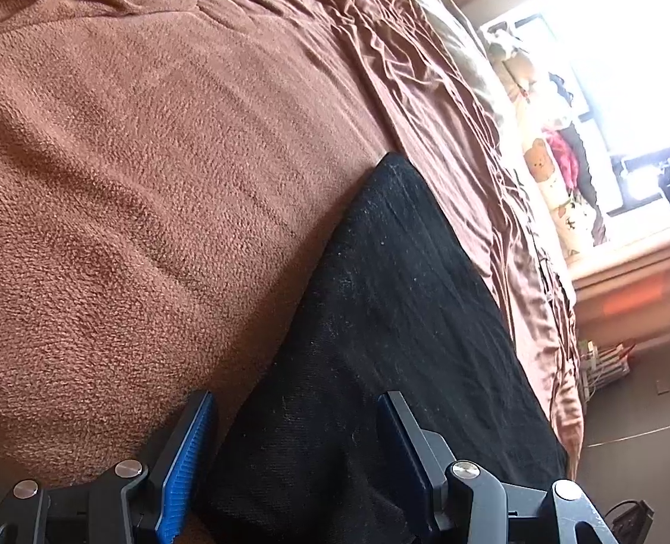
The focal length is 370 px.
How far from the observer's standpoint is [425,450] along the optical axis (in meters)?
0.09

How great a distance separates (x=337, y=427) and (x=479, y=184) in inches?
21.80

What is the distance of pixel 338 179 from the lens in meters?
0.25

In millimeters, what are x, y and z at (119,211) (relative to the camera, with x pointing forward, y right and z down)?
(116, -78, -24)

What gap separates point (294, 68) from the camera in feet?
0.85

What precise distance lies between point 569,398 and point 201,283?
912mm

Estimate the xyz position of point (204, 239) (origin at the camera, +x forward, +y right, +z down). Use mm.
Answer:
(145, -53, -14)

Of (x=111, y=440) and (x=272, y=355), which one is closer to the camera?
(x=111, y=440)

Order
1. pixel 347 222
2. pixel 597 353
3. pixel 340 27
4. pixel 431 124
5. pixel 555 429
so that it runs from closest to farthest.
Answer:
pixel 347 222 < pixel 340 27 < pixel 431 124 < pixel 555 429 < pixel 597 353

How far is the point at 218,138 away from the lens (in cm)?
17.3

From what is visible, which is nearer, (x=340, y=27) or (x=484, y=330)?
(x=484, y=330)

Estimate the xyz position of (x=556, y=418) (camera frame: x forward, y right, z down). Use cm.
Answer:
(67.2, 51.4, 31.2)

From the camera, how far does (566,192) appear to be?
1.53 m

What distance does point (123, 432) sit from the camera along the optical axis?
0.09 meters

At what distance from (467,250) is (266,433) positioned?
1.227 ft

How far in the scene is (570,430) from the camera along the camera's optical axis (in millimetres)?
712

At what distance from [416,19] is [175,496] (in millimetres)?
979

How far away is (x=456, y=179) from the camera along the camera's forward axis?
1.655 ft

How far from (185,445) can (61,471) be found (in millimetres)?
43

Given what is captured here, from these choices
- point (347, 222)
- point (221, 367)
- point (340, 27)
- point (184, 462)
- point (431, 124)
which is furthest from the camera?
point (431, 124)

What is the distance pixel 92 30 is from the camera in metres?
0.12

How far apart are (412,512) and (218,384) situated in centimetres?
8.3

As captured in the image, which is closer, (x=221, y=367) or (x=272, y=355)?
(x=221, y=367)
